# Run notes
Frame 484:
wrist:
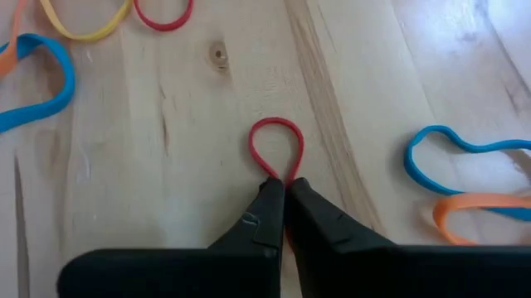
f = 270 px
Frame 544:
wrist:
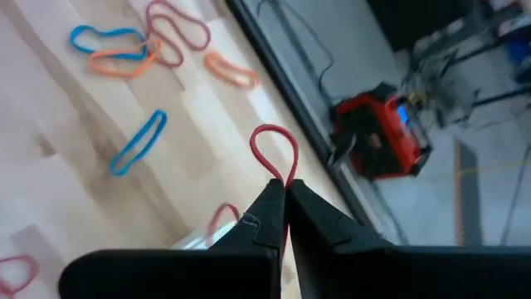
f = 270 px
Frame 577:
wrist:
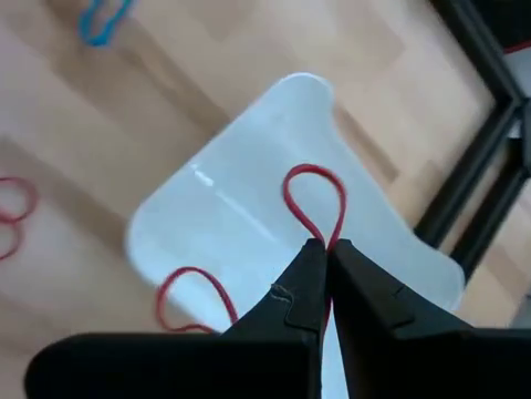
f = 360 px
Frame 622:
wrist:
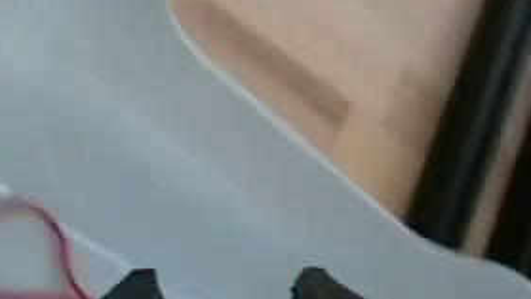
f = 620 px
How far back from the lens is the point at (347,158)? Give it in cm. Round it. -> 27 centimetres
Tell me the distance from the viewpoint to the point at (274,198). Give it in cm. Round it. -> 23 centimetres
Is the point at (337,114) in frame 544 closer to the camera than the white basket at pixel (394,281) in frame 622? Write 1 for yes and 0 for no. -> 0
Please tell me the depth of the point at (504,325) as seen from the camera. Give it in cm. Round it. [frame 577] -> 38 centimetres
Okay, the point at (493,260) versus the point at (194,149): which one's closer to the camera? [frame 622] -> the point at (194,149)
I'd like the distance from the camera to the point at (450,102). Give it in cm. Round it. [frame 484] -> 11 centimetres
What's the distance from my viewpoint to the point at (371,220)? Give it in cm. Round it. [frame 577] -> 26 centimetres
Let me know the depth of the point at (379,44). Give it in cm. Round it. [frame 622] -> 29 centimetres
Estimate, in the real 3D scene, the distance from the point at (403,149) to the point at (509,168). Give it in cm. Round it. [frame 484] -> 4 centimetres
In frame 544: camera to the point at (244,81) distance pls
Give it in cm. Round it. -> 37 centimetres
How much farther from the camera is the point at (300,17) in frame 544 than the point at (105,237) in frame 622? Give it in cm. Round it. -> 157 centimetres
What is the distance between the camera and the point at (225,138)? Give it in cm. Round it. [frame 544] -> 34 centimetres
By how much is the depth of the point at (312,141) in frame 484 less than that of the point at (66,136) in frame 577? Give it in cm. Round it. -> 12 centimetres
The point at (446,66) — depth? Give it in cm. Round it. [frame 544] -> 261 centimetres
